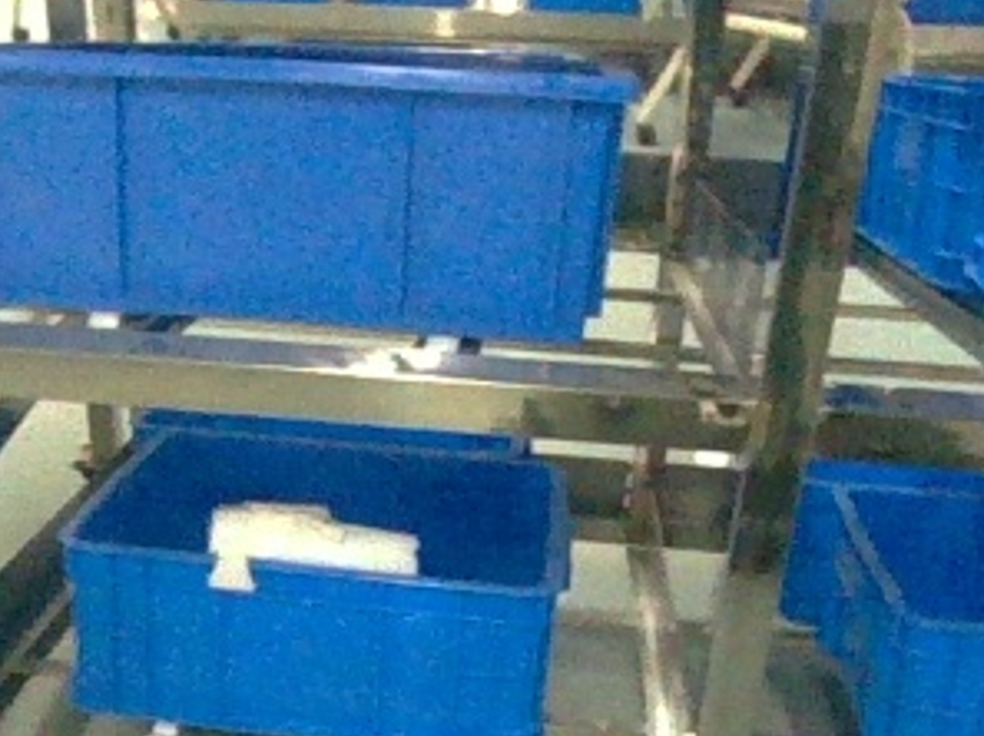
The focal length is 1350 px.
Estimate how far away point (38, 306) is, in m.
0.931
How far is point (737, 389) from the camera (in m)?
0.843
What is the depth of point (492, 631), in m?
1.099
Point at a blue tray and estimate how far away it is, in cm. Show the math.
Location: (425, 661)
Edges: (68, 562), (552, 616)
Span in pixels = √((552 − 68)² + (616 − 562)²) = 487 px
Actual span ≈ 40.6 cm
Distance = focal length × actual span ÷ span in pixels = 1350 × 40.6 ÷ 487 = 112.5 cm
